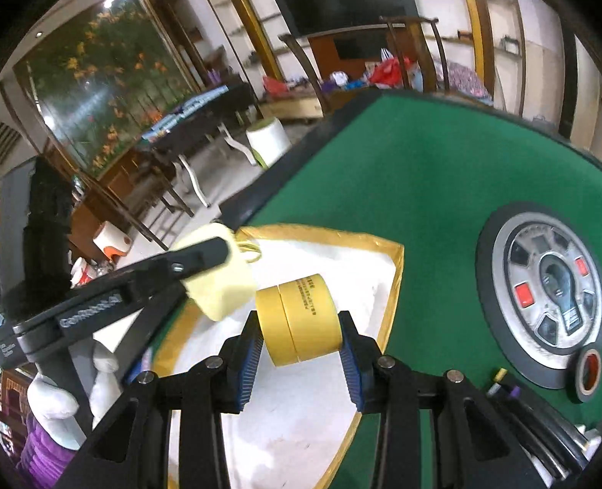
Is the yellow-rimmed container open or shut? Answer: The yellow-rimmed container is open.
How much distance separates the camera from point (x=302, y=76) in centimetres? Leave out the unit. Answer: 210.4
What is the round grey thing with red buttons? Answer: A control panel
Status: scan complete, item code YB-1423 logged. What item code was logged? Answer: The logged item code is YB-1423.
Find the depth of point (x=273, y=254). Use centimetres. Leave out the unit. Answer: 26.8
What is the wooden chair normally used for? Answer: It is normally used for sitting on.
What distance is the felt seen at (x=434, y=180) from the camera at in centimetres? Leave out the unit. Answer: 26.9
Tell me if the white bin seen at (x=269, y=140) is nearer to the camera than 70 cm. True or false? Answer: false
